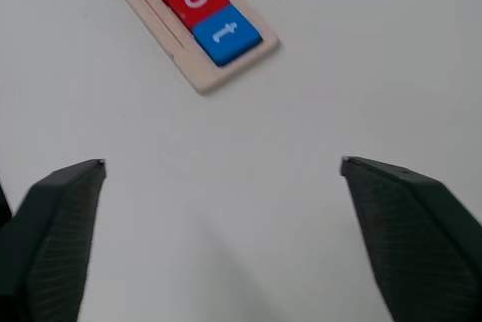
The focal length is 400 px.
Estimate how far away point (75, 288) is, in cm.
7.7
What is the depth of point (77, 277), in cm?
7.8
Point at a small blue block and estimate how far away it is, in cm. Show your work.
Location: (226, 34)
Endpoints: (204, 49), (247, 20)
Apparent size = sqrt((247 - 204)**2 + (49 - 20)**2) = 52 px
Physical size ~ 3.2 cm
Distance from the camera = focal length * physical size / apparent size = 400 * 3.2 / 52 = 24.6 cm
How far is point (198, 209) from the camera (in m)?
0.193
